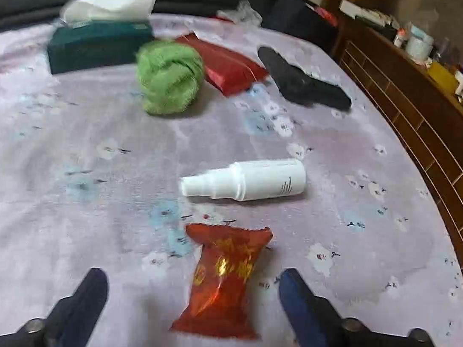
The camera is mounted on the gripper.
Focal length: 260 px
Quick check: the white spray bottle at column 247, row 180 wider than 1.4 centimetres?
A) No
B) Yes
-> B)
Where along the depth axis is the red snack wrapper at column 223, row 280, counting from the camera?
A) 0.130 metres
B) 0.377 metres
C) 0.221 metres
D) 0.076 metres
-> A)
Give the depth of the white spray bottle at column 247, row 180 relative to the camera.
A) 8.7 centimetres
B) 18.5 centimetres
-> B)
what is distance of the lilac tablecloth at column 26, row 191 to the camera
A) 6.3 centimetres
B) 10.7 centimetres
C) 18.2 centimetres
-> C)
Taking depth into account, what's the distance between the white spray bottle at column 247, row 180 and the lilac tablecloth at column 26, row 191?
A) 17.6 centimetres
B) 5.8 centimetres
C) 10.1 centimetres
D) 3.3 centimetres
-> A)
